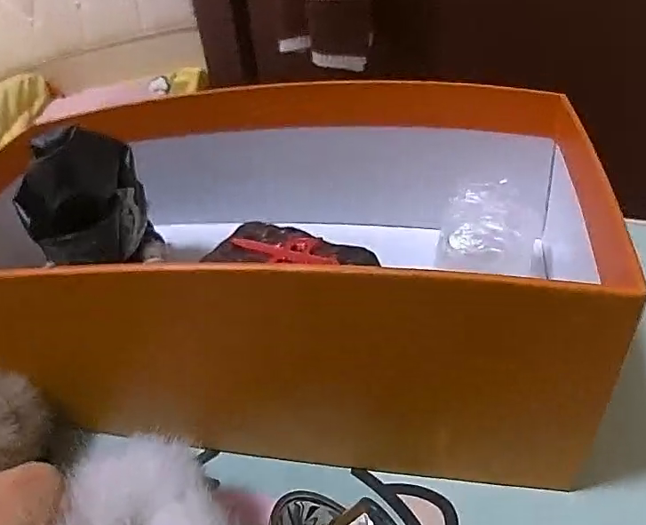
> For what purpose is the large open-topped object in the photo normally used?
It is normally used for storing or carrying items.
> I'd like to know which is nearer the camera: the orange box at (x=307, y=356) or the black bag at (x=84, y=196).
The orange box.
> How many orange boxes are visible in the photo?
One orange box.
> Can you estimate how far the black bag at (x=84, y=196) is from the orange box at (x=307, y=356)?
Approx. 10.5 cm.
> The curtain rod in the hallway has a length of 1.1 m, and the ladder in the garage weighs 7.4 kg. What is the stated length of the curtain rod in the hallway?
1.1 m
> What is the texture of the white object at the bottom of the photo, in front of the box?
It has a soft, fluffy texture.
